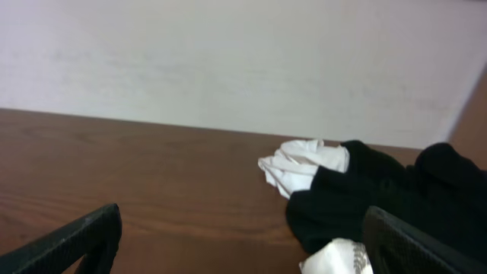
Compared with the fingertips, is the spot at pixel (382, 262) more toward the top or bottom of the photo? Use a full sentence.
The spot at pixel (382, 262) is nearer the bottom of the photo than the fingertips.
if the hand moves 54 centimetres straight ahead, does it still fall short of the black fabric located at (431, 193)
No
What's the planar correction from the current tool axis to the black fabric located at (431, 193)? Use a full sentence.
The in-plane displacement from the gripper axis to the black fabric located at (431, 193) amounts to 29.0 centimetres right and 16.5 centimetres down.
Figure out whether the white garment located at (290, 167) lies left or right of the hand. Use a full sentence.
Relative to the end effector, the white garment located at (290, 167) falls on the right.
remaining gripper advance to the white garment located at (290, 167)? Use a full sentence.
For the fingertips to be even with the white garment located at (290, 167), the arm must advance 27.8 centimetres.
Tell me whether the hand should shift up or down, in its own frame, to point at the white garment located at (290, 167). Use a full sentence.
To aim directly at the white garment located at (290, 167), the end effector must shift, in its own frame, down.
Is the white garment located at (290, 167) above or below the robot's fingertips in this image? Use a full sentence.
In the image, the white garment located at (290, 167) is above the robot's fingertips.
